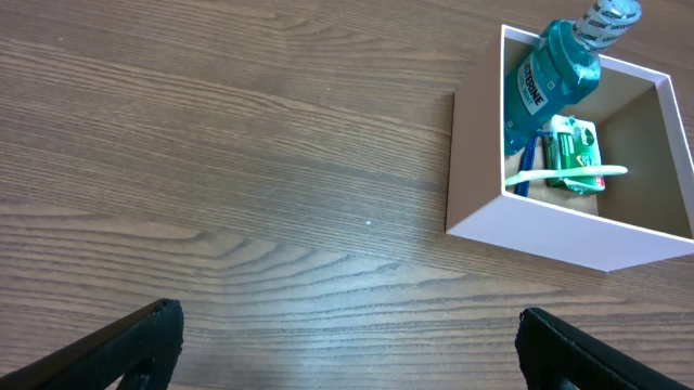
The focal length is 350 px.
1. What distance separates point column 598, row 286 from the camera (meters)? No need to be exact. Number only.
0.36
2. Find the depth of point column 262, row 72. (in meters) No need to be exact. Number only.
0.39
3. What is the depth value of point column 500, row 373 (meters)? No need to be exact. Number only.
0.31
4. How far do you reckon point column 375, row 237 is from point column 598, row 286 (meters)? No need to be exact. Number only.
0.24
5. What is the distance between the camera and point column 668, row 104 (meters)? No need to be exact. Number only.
0.34
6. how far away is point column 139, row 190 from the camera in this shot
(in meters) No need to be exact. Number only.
0.31
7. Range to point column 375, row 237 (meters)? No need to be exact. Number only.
0.34
